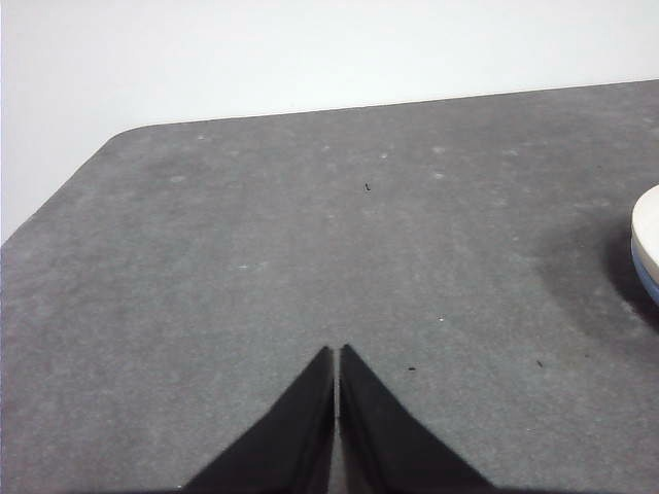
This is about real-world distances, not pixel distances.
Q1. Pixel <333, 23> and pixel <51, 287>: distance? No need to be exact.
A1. 49 cm

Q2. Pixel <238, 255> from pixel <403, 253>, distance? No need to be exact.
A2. 14 cm

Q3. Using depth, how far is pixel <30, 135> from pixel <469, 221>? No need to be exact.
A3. 65 cm

